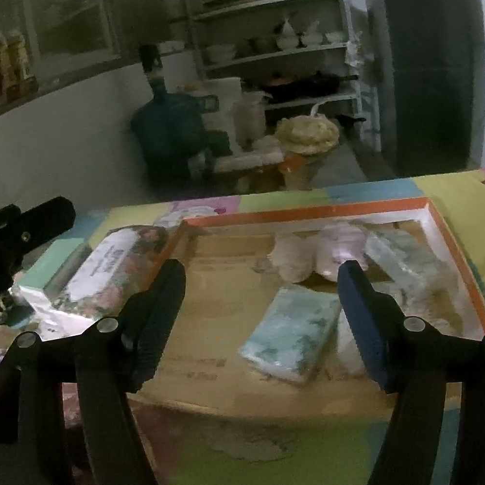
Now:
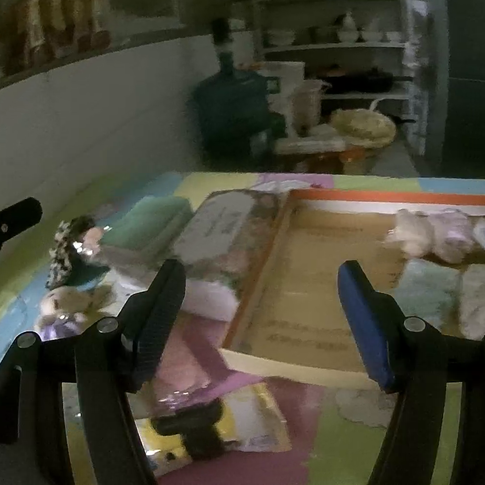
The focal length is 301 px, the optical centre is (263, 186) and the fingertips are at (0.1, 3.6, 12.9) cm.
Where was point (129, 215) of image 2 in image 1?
[42, 257]
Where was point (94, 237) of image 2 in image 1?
[19, 280]
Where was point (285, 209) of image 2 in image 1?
[177, 240]
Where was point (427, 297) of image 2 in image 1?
[288, 329]
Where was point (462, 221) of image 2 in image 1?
[354, 236]
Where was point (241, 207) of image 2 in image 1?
[125, 244]
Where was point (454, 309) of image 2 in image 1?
[326, 340]
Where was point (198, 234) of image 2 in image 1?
[86, 274]
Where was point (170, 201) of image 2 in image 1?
[76, 242]
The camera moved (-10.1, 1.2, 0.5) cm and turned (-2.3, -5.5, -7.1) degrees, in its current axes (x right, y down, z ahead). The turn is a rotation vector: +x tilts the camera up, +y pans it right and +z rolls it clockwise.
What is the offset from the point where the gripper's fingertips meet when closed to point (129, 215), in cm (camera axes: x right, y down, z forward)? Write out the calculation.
In image 1: (42, 257)
Lens distortion: too large to triangulate
Estimated depth ≈ 30.4 cm
Right of the camera ≈ -14.6 cm
Down from the camera ≈ 3.1 cm
Offset = (right, down, depth) - fingertips = (-14.6, 3.1, 30.4) - (0.1, 3.6, 12.9) = (-14.7, -0.5, 17.5) cm
Between the fingers? no
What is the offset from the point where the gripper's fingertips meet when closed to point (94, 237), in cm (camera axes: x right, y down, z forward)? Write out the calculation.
In image 1: (19, 280)
Lens distortion: too large to triangulate
Estimated depth ≈ 30.1 cm
Right of the camera ≈ -19.4 cm
Down from the camera ≈ 5.8 cm
Offset = (right, down, depth) - fingertips = (-19.4, 5.8, 30.1) - (0.1, 3.6, 12.9) = (-19.5, 2.2, 17.2) cm
Between the fingers? no
